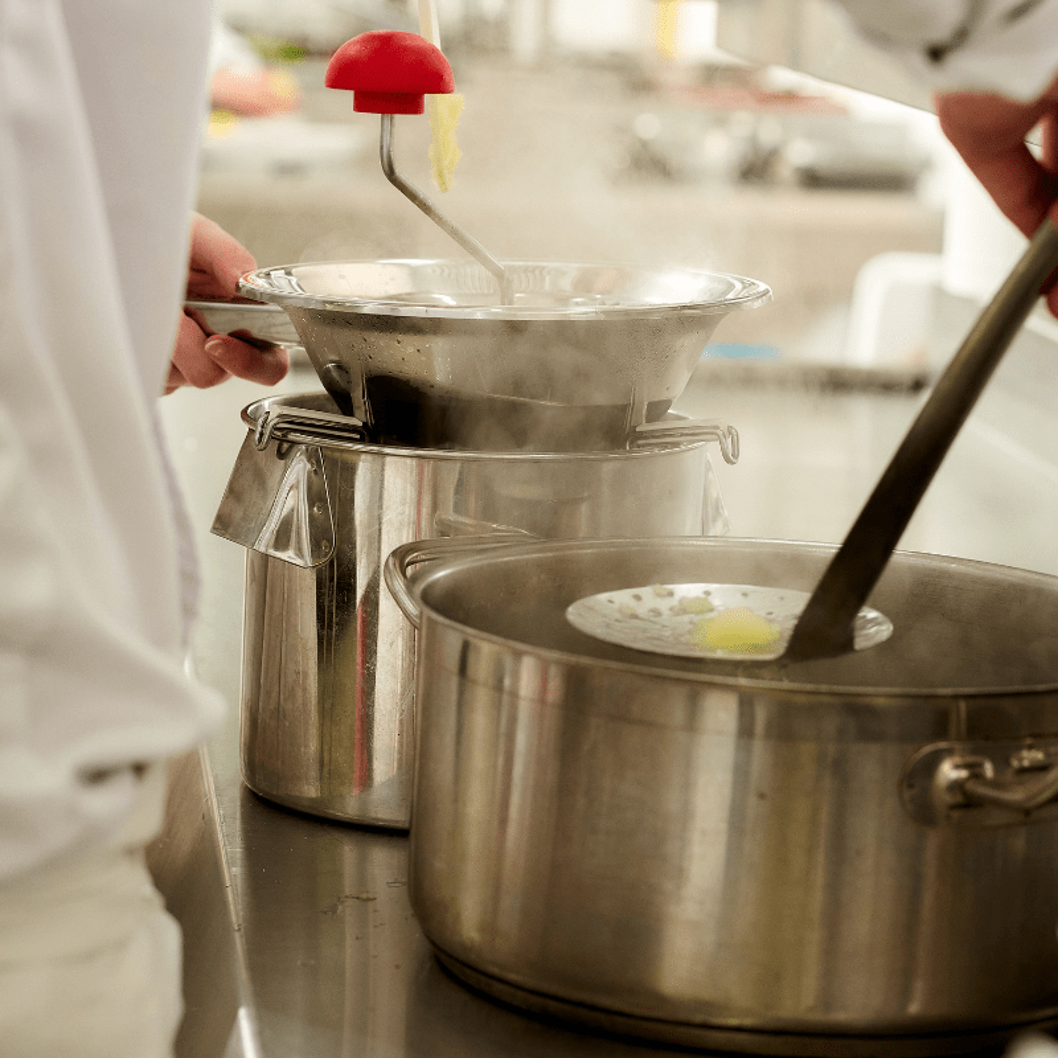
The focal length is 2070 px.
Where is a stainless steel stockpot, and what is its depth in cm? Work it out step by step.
Position in the image: (344, 599)
Edge pixels: (241, 694), (701, 441)
Size in the image = √((701 − 241)² + (694 − 441)²) = 525 px
True size ≈ 31.0 cm
Distance = focal length × true size / size in the image = 2070 × 31.0 / 525 = 122.2 cm
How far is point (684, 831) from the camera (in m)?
0.97
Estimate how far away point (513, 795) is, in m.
1.00
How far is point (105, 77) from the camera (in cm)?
86.6
